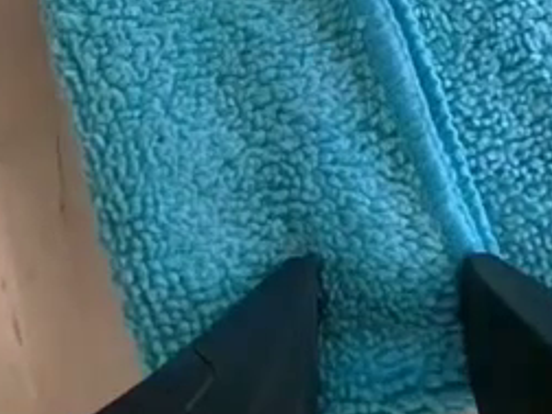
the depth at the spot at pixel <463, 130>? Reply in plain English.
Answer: The spot at pixel <463, 130> has a depth from the camera of 4.5 inches.
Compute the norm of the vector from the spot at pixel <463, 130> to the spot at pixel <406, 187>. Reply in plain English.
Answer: Going straight from the spot at pixel <463, 130> to the spot at pixel <406, 187> covers 0.5 inches.
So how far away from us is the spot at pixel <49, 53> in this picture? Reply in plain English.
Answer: Seen from the camera, the spot at pixel <49, 53> lies at a depth of 5.2 inches.
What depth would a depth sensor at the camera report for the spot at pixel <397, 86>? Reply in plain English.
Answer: The scene depth at the spot at pixel <397, 86> is 4.5 inches.
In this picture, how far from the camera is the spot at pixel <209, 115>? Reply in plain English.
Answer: The camera sees the spot at pixel <209, 115> at a depth of 4.7 inches.
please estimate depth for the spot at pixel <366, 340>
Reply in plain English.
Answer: The camera is separated from the spot at pixel <366, 340> by 4.2 inches.
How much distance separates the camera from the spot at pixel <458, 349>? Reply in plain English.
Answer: Along the camera's viewing axis, the spot at pixel <458, 349> is 4.2 inches out.
